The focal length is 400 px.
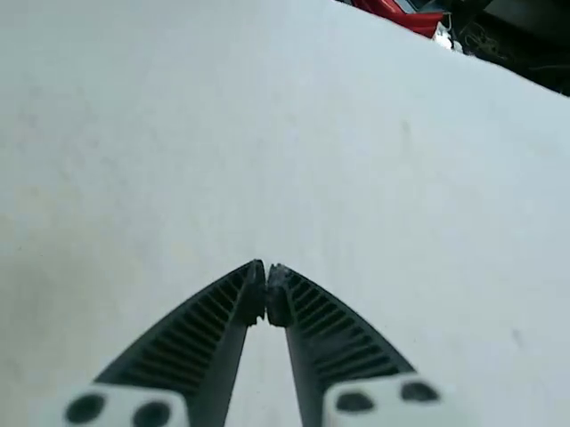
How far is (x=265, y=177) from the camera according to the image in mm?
301

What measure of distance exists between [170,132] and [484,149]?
30.6cm

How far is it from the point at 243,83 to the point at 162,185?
0.393 ft

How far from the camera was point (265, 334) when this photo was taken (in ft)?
0.818

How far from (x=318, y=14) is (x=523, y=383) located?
37.2 centimetres

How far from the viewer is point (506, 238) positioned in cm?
36.0

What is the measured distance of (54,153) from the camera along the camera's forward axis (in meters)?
0.255

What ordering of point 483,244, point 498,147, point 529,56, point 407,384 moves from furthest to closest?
point 529,56 → point 498,147 → point 483,244 → point 407,384

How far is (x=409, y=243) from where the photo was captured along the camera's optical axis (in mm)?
320

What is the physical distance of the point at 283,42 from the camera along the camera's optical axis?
0.375 metres

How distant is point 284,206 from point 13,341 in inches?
7.02

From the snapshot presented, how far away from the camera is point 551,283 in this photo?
353mm

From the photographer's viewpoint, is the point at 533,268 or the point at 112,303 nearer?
the point at 112,303

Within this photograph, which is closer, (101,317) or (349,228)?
(101,317)

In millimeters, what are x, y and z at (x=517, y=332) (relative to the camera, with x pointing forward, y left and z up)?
(317, -185, -98)

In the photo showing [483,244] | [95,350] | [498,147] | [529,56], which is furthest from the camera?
[529,56]

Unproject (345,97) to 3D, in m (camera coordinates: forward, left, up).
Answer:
(0.370, -0.060, 0.100)

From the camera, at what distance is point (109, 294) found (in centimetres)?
22.9

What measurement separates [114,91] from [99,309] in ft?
0.509

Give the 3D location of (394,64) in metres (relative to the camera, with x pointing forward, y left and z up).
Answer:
(0.418, -0.117, 0.147)

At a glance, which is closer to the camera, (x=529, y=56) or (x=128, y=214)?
(x=128, y=214)

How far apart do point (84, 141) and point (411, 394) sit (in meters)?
0.254

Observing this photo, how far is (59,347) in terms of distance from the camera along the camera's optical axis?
210 mm
